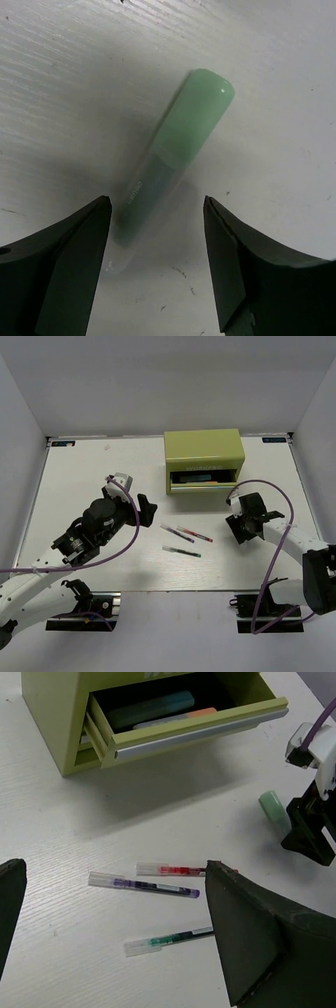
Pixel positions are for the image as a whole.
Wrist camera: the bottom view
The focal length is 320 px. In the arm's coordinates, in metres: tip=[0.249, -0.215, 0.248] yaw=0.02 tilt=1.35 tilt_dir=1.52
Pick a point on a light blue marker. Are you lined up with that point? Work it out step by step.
Light blue marker: pixel (152, 711)
Spot straight below the gripper: (60, 937)
Gap right in the image ~ 0.074 m
Gap up in the image ~ 0.249 m
Image right, in the arm's axes = (cos(yaw), sin(yaw)) = (cos(0.02), sin(0.02)) = (1.000, 0.020)
Image up, in the arm's axes = (-sin(yaw), cos(yaw)) = (-0.020, 1.000)
Move = gap right * image right + gap up * image up = 0.074 * (1.000, 0.020) + 0.249 * (-0.020, 1.000) = (0.069, 0.250) m
New position = tip + move = (0.249, -0.215) + (0.069, 0.250) = (0.318, 0.035) m
Distance to move = sqrt(0.069**2 + 0.250**2) = 0.259 m
Lined up (within 0.02 m)? 0.259 >= 0.02, so no
